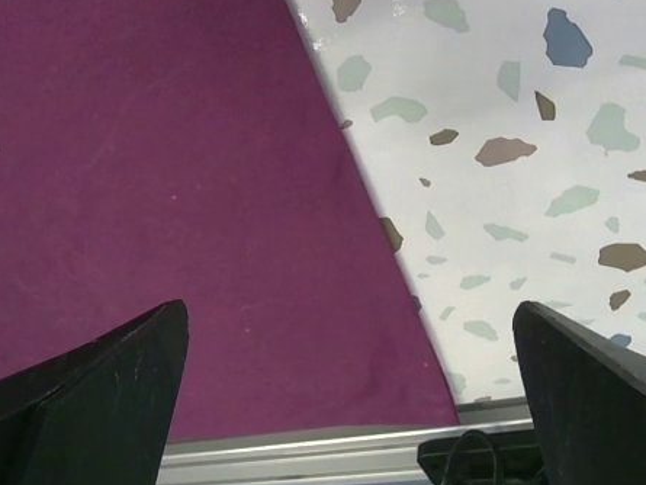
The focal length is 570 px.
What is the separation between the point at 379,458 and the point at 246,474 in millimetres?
111

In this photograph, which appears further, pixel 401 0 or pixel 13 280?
pixel 13 280

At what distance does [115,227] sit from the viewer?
0.27 m

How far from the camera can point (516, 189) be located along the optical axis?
0.709ft

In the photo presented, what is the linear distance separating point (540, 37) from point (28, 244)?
24.5cm

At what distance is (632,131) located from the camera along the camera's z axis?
19.1cm

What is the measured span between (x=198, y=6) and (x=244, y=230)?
0.317 ft

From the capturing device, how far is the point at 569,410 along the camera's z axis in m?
0.11

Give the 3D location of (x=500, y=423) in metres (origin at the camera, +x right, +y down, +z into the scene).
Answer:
(0.102, 0.104, 0.322)

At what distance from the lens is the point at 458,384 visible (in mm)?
308

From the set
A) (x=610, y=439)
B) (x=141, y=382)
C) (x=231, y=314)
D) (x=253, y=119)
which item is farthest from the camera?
(x=231, y=314)

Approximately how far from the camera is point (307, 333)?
0.29 meters

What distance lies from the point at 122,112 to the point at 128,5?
0.142 ft

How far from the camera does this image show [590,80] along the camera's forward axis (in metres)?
0.18

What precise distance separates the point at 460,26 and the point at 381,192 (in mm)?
72

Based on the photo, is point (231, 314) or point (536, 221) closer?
point (536, 221)

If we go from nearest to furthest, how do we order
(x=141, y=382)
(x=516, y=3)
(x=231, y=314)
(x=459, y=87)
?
(x=141, y=382), (x=516, y=3), (x=459, y=87), (x=231, y=314)

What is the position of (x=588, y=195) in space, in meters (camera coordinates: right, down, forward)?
(0.101, -0.018, 0.212)

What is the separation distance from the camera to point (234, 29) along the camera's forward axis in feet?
0.62

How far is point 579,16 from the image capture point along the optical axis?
169 mm

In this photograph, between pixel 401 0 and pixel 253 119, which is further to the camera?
pixel 253 119

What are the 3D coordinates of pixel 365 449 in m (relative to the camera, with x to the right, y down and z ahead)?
(0.028, 0.135, 0.370)

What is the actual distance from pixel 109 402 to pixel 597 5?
16.9 centimetres
